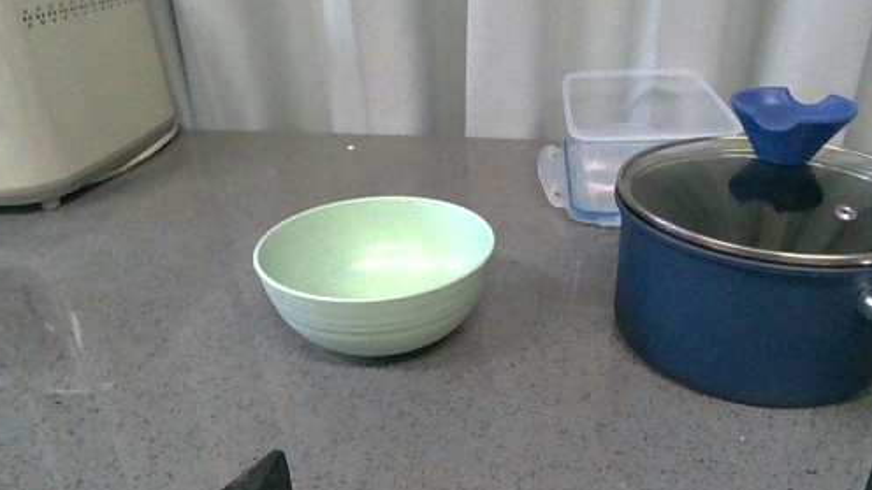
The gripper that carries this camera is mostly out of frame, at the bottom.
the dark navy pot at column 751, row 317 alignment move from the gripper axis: 10.3 centimeters right and 9.1 centimeters down
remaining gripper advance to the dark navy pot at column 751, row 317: 20.0 centimeters
